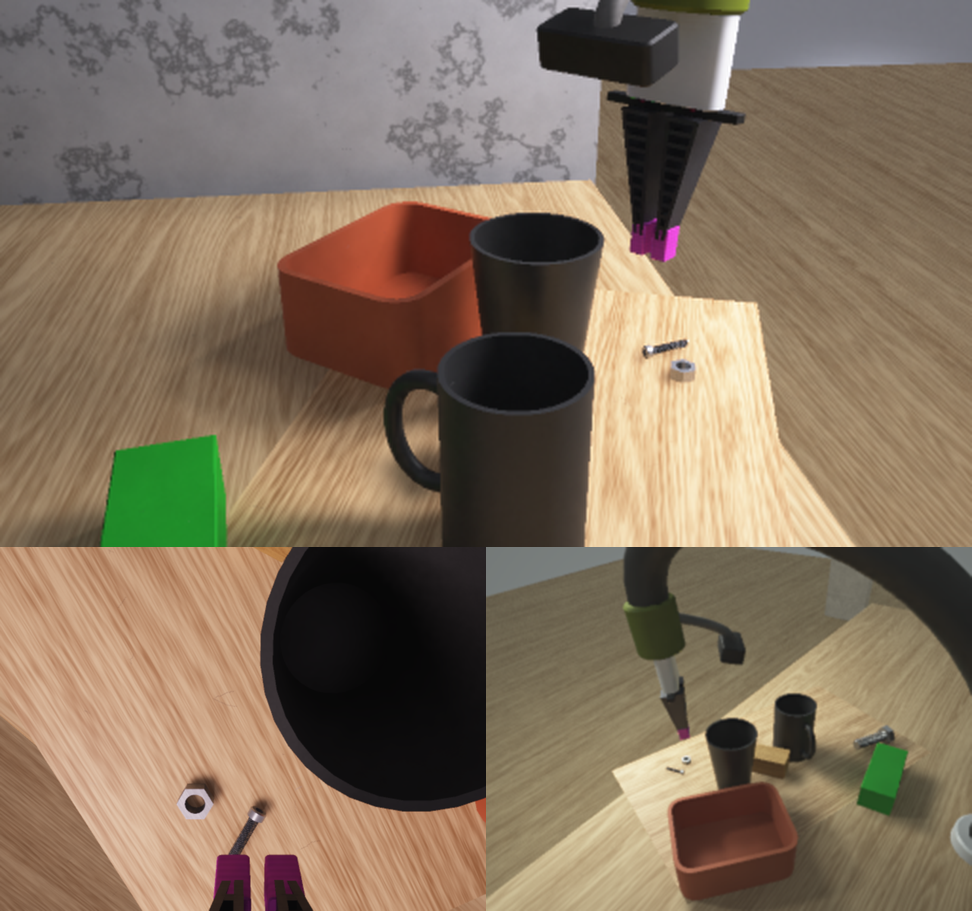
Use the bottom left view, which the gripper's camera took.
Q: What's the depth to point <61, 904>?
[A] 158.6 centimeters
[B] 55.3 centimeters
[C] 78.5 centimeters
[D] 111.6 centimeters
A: D
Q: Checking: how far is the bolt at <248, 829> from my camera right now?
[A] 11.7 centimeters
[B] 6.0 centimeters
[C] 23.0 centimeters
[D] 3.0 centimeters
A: C
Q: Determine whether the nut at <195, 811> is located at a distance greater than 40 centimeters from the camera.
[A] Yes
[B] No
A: B
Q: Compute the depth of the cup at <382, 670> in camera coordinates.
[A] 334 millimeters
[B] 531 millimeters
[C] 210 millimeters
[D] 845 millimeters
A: C
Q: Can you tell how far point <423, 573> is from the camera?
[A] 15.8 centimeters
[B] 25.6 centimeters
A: A
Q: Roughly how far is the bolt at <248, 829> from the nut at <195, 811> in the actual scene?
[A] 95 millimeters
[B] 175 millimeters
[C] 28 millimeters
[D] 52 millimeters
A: C
